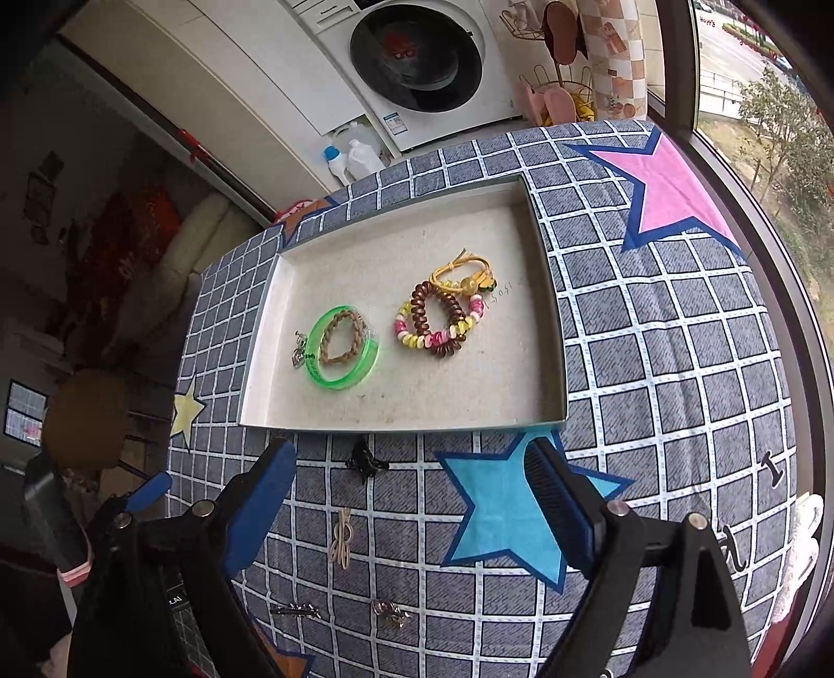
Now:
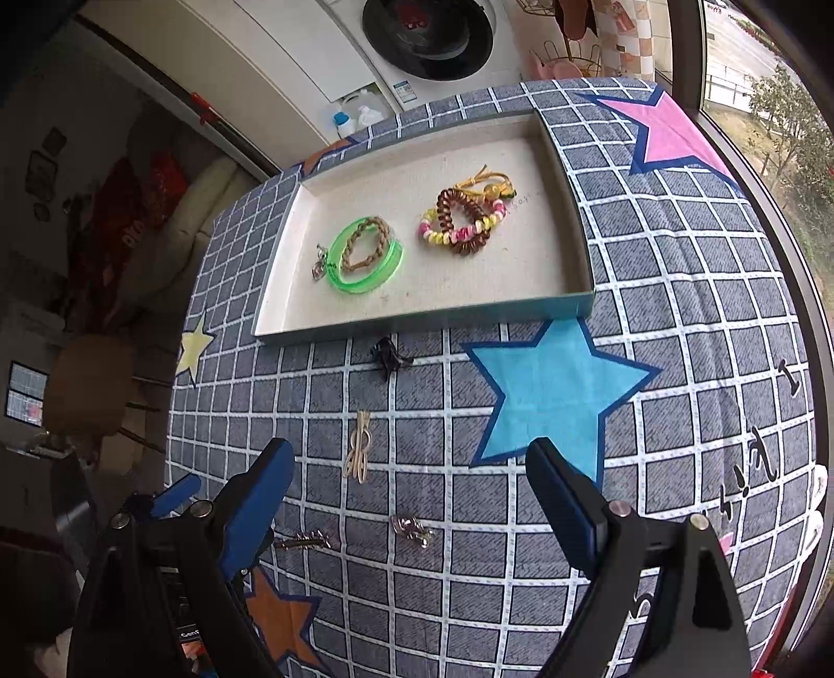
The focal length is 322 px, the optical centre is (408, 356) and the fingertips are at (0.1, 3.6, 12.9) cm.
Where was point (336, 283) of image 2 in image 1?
[314, 377]
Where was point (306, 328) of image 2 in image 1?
[286, 428]
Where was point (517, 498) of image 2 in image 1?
[484, 594]
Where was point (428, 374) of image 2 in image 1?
[403, 479]
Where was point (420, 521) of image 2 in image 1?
[398, 606]
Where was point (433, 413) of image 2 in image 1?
[408, 517]
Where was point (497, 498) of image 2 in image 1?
[465, 592]
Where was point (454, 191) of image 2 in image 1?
[429, 285]
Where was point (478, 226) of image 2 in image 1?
[453, 331]
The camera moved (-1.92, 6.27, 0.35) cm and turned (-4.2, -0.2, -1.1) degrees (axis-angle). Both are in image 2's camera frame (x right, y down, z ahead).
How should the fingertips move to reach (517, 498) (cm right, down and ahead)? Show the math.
Match in image 1: (484, 594)
Lens distortion: too large to triangulate
Depth ~ 18.1 cm
Right of the camera ~ 6.9 cm
Down from the camera ~ 9.0 cm
Offset = (right, down, depth) - fingertips = (6.9, 9.0, 18.1) - (0.1, 3.6, 12.9) = (6.8, 5.4, 5.2) cm
Between the fingers? no
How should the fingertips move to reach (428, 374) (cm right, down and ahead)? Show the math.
Match in image 1: (403, 479)
Lens distortion: too large to triangulate
Depth ~ 23.3 cm
Right of the camera = (x - centre x) * depth / focal length = (428 - 408) * 23.3 / 322 = 1.4 cm
Down from the camera = (y - centre y) * depth / focal length = (374 - 356) * 23.3 / 322 = 1.3 cm
Offset = (right, down, depth) - fingertips = (1.4, 1.3, 23.3) - (0.1, 3.6, 12.9) = (1.3, -2.3, 10.4) cm
Between the fingers? no
